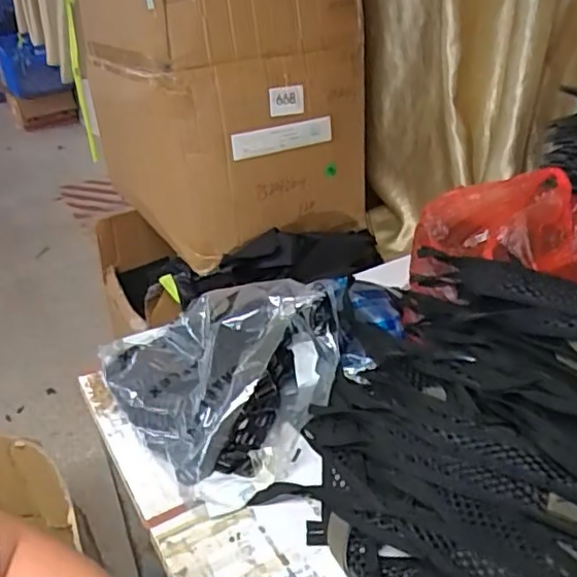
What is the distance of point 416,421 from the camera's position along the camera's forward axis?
1.859 ft

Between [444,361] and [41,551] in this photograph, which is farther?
[444,361]

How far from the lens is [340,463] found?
0.587 m

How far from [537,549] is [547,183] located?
1.462ft

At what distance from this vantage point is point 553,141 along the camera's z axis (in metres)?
0.869

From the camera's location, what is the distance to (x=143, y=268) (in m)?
1.568

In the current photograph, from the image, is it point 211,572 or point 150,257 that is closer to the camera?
point 211,572

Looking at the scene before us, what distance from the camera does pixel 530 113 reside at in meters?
1.027

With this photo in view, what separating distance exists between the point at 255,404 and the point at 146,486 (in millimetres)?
144

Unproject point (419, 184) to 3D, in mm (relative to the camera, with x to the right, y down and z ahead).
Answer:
(295, -233, 1392)

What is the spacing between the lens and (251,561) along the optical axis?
0.548m

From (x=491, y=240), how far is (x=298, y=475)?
34.2cm

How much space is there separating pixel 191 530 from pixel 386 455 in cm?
19.5

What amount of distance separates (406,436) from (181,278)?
740mm

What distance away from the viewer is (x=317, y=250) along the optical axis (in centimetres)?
118.4

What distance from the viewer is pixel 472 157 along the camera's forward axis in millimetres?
1188

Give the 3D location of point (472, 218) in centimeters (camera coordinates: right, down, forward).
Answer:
(22.5, -8.6, 76.1)

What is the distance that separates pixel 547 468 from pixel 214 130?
2.602 ft

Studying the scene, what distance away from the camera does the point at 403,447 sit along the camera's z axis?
56.0 centimetres

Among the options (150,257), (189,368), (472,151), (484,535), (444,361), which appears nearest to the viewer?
(484,535)

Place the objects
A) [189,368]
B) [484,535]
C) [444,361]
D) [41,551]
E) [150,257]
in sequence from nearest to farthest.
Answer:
[41,551]
[484,535]
[444,361]
[189,368]
[150,257]

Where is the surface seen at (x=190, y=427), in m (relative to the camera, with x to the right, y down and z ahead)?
(-0.100, 0.140, 0.624)

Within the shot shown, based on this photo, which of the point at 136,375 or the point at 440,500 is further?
the point at 136,375
